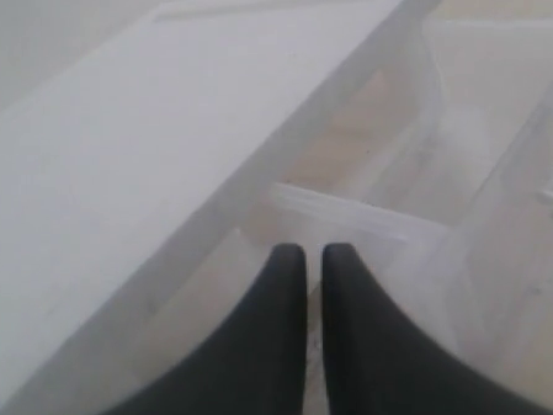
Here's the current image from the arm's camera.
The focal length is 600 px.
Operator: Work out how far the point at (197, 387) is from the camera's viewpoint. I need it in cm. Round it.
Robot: From the lens, the point at (197, 387) is about 7 cm away.
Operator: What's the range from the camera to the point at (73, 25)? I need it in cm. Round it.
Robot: Seen from the camera, the point at (73, 25) lies at a depth of 47 cm.
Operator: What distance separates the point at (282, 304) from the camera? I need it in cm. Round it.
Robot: From the lens, the point at (282, 304) is about 9 cm away.
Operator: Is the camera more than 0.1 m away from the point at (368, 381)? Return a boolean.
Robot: False
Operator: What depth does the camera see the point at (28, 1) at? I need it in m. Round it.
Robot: The estimated depth of the point at (28, 1) from the camera is 0.44 m.
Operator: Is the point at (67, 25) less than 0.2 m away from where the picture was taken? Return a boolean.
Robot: False
